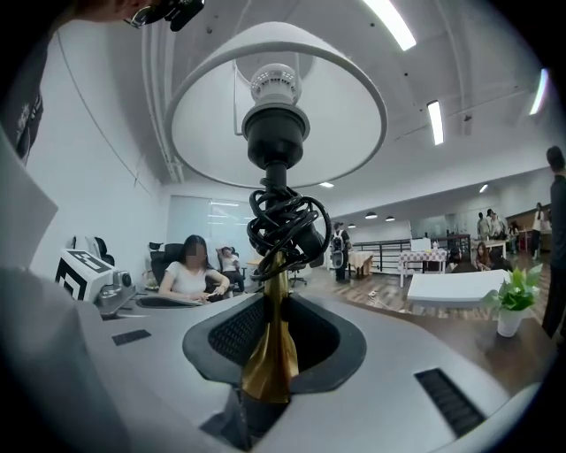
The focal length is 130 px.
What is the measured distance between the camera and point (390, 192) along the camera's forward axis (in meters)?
3.125

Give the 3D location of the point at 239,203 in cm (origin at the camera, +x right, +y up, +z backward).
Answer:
(-111.9, 60.4, -335.7)

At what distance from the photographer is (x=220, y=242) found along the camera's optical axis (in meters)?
3.022

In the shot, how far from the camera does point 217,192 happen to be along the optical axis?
3098mm

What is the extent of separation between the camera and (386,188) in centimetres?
319.2

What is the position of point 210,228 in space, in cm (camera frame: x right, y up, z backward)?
(-169.3, -5.8, -295.5)

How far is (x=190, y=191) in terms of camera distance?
109.40 inches

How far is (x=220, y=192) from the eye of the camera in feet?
10.297

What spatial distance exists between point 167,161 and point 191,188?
39.63 inches

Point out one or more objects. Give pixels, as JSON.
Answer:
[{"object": "shade", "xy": [345, 119]}, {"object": "brass stem", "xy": [271, 354]}]

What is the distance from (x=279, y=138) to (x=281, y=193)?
0.050 meters

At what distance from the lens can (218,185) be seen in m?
3.125

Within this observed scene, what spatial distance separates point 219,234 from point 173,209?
1239 mm

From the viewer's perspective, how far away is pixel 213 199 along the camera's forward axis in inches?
119.77
